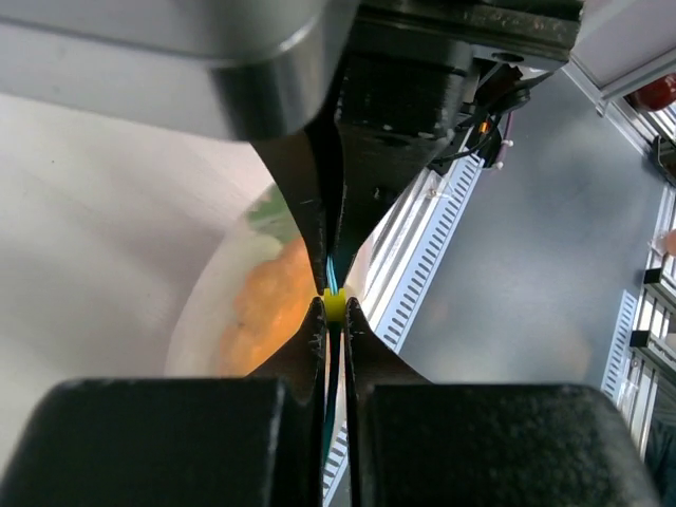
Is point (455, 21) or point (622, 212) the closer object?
point (455, 21)

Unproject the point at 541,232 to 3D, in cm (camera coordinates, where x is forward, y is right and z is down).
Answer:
(61.3, 29.8, -3.6)

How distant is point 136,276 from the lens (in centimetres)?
37.4

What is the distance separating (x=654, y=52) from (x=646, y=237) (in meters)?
0.308

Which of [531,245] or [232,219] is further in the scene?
[531,245]

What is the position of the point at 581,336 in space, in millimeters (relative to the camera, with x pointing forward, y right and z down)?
(613, 359, 119)

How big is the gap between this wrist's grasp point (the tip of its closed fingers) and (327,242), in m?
0.024

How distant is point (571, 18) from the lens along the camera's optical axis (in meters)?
0.073

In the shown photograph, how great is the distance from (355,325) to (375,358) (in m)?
0.024

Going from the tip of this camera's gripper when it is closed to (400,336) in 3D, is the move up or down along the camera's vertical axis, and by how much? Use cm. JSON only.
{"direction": "down", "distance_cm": 7.5}

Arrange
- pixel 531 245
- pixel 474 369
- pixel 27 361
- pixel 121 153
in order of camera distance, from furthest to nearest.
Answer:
pixel 531 245 > pixel 474 369 > pixel 121 153 > pixel 27 361

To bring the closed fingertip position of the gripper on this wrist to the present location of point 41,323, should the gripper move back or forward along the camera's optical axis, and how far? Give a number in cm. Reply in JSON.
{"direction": "forward", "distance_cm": 18.8}

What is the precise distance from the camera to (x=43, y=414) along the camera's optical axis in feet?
0.108

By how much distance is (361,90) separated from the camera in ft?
0.263

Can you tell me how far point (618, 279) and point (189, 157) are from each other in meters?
0.678

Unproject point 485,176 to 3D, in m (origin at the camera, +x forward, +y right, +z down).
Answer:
(0.585, 0.204, -0.113)

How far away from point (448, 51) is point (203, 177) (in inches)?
14.95

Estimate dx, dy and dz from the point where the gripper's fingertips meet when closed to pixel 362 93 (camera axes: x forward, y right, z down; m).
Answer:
(-0.069, 0.006, -0.050)

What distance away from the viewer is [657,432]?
0.680m

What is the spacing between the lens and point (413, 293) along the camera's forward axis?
499 millimetres

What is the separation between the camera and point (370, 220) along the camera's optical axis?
5.32 inches

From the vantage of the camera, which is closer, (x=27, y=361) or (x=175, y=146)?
(x=27, y=361)

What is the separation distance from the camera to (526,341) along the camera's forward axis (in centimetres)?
56.3

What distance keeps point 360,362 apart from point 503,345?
51.0 cm

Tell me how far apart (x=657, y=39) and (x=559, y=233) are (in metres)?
0.352

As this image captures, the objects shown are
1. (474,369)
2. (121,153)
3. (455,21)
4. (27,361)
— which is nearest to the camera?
(455,21)

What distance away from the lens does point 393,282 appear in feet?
1.605
